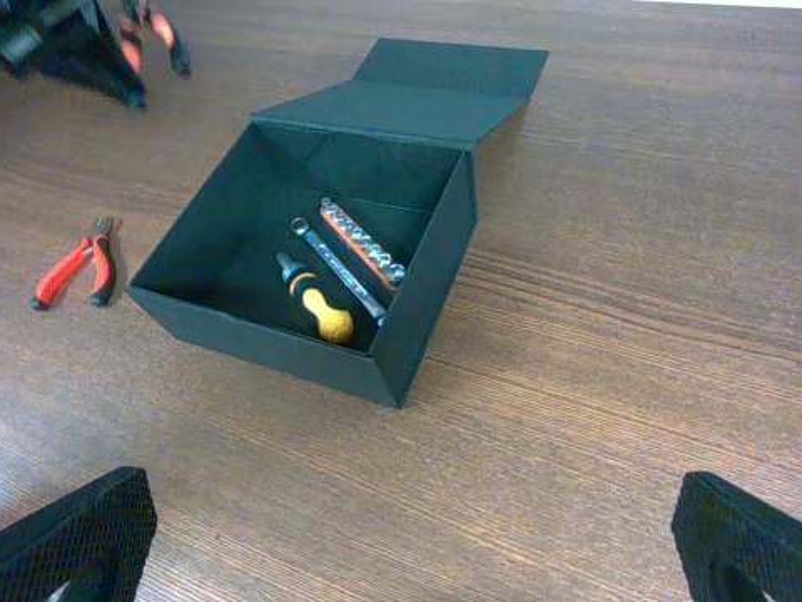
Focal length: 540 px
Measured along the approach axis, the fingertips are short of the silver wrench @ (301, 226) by 40 centimetres.
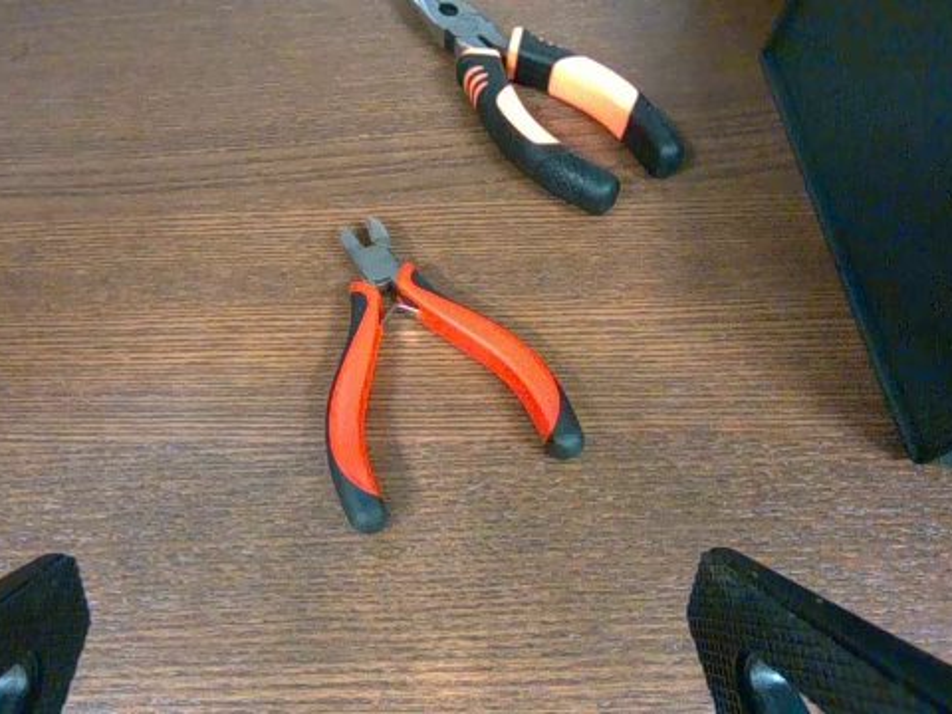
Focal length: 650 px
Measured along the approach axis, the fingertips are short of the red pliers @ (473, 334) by 11 centimetres.
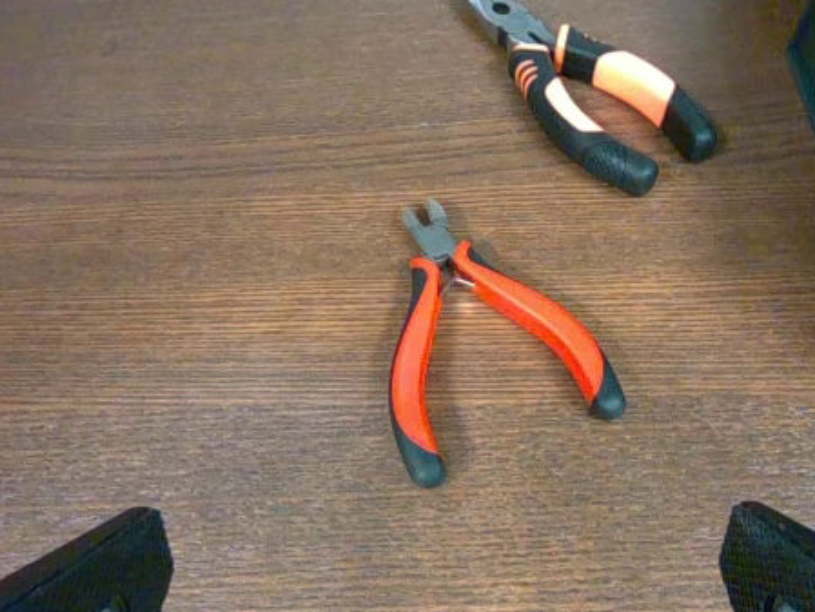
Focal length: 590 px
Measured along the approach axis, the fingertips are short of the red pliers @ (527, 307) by 11 centimetres.
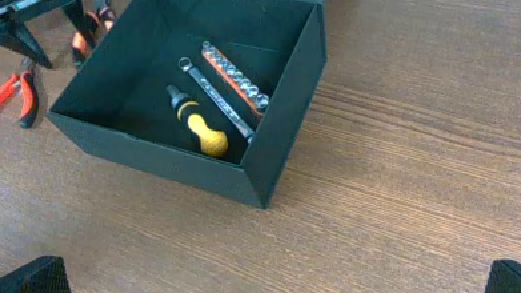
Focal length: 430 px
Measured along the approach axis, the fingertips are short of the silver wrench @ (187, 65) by 39 centimetres.
